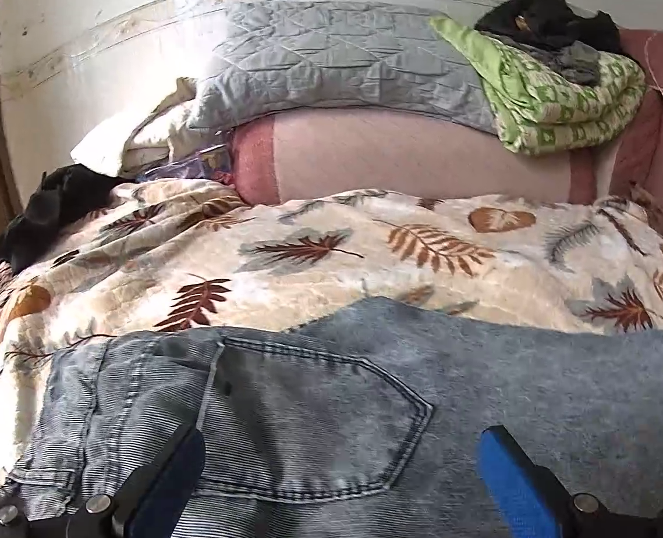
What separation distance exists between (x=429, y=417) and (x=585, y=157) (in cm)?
78.7

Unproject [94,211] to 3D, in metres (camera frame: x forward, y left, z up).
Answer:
(0.640, 0.503, 0.145)

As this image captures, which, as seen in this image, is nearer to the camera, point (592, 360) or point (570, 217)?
point (592, 360)

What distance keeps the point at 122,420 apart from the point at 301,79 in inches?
24.50

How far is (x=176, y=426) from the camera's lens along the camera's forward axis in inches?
5.95

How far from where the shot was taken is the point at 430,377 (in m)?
0.21

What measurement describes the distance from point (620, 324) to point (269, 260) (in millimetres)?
396

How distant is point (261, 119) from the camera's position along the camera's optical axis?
665mm

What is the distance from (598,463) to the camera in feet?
0.45

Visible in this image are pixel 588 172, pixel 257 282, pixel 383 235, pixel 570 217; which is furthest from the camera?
pixel 588 172

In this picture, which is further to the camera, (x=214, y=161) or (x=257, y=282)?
(x=214, y=161)

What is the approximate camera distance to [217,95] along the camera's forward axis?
23.93 inches

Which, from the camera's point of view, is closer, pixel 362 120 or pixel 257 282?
pixel 257 282

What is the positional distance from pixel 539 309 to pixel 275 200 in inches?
20.17

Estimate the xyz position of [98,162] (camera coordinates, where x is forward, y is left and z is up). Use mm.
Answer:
(627, 494, 251)

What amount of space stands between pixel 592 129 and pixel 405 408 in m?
0.73

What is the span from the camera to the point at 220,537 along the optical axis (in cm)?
10.9

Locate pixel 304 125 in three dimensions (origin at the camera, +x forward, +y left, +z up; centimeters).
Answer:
(64.8, 5.2, 27.9)

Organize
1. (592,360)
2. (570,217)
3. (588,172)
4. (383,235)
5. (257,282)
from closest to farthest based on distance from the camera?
1. (592,360)
2. (257,282)
3. (383,235)
4. (570,217)
5. (588,172)

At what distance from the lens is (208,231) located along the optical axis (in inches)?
20.49

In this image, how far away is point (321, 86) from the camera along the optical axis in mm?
608

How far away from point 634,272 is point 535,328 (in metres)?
0.26

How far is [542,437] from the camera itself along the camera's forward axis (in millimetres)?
160
